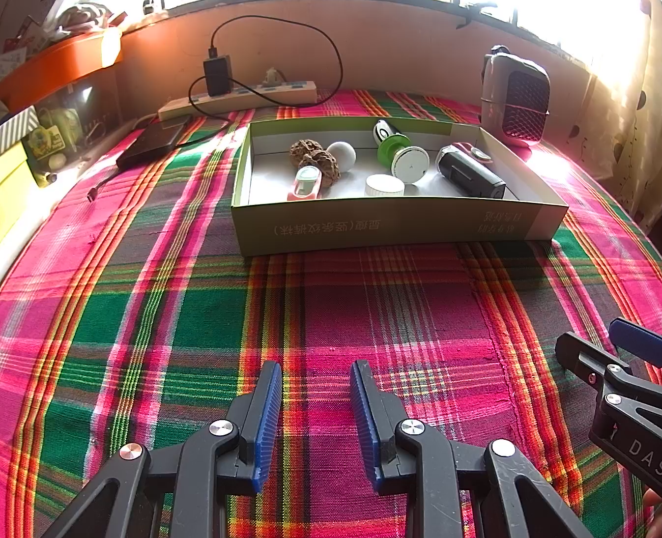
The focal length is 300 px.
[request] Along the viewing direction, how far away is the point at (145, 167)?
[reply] about 27.4 cm
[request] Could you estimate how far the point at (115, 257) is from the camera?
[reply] about 17.8 cm
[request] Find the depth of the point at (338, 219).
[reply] about 16.3 cm
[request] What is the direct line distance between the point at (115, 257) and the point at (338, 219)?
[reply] about 16.0 cm
